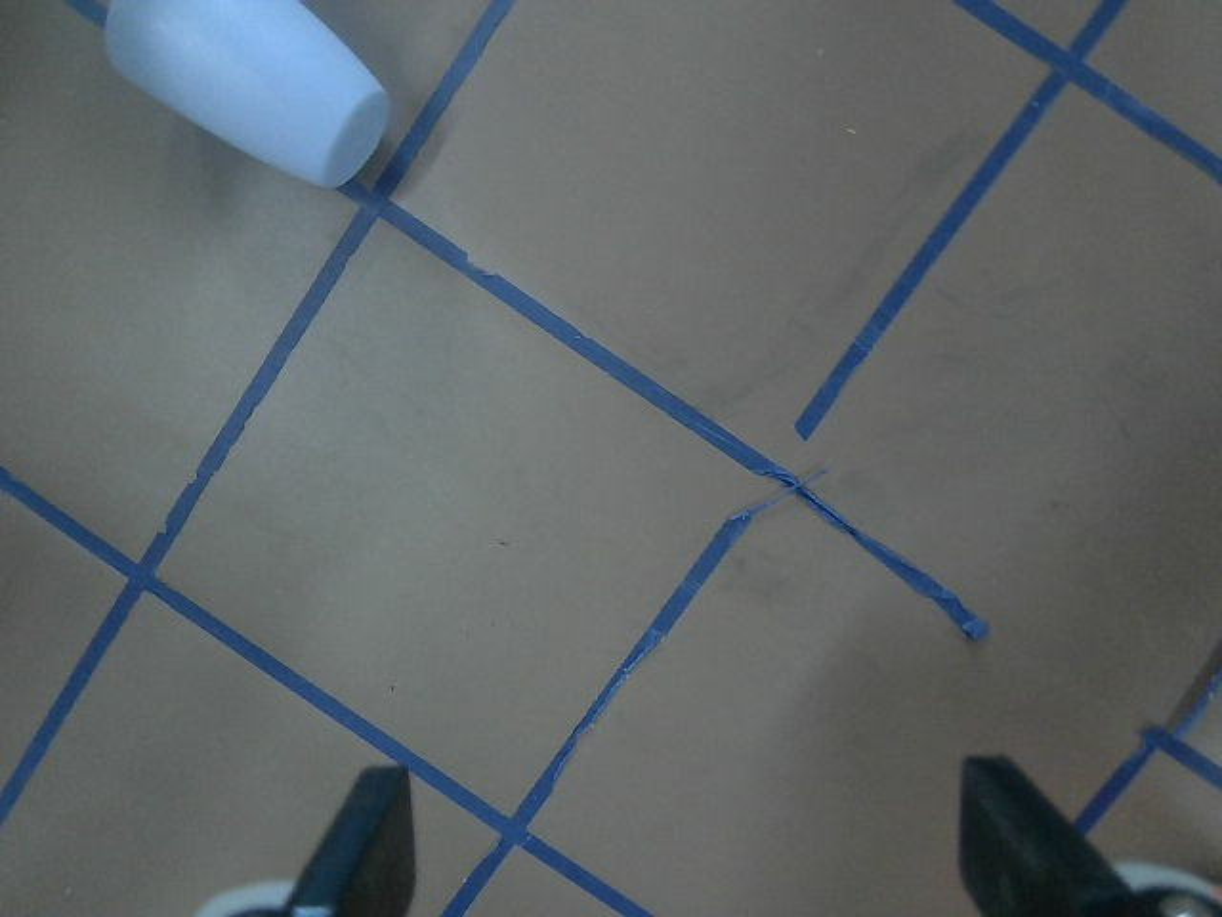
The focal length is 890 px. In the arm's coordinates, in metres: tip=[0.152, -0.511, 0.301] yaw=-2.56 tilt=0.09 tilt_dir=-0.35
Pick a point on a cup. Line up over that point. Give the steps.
Cup: at (249, 86)
Where the gripper would land: (673, 553)
Offset right in the image ≈ -0.181 m
Offset up in the image ≈ 0.217 m
Image right, in the arm's axes = (cos(yaw), sin(yaw)) = (cos(-2.56), sin(-2.56)) = (-0.836, -0.549)
Image up, in the arm's axes = (-sin(yaw), cos(yaw)) = (0.549, -0.836)
Move = offset right * image right + offset up * image up = -0.181 * (-0.836, -0.549) + 0.217 * (0.549, -0.836) = (0.270, -0.082) m
New position = tip + move = (0.152, -0.511) + (0.270, -0.082) = (0.422, -0.593) m
Distance to move = sqrt(0.270^2 + (-0.082)^2) = 0.282 m
Lined up already (within 0.02 m)? 0.282 >= 0.02, so no
